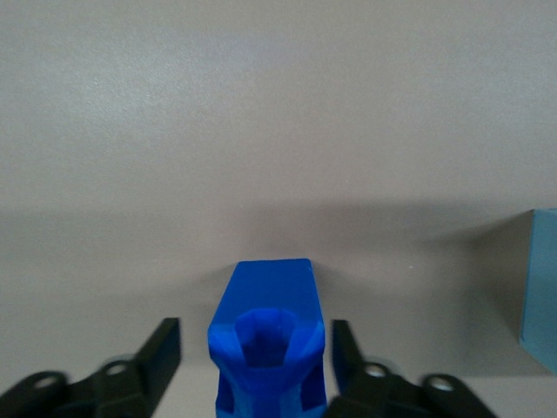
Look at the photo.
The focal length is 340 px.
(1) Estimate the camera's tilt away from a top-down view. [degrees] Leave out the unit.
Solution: 9
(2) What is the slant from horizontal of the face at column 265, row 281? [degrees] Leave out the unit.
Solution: 90
